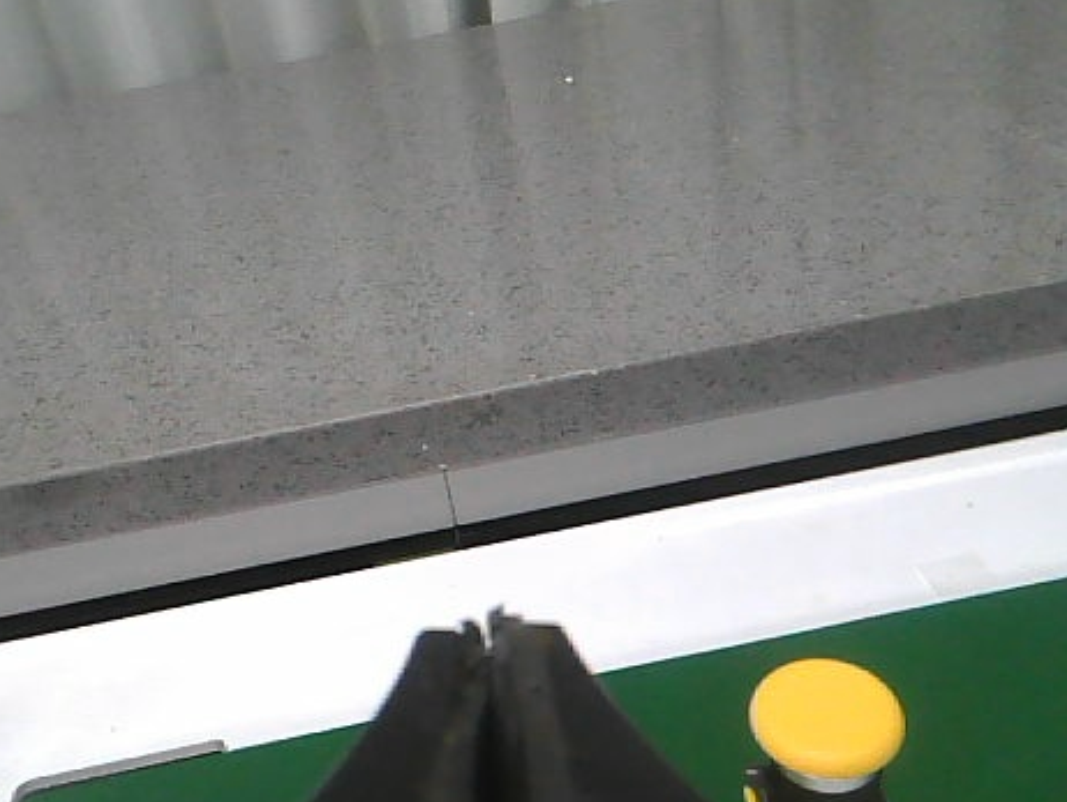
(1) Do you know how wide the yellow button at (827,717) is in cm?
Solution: A grasp on the yellow button at (827,717) requires a jaw opening of about 4.0 cm.
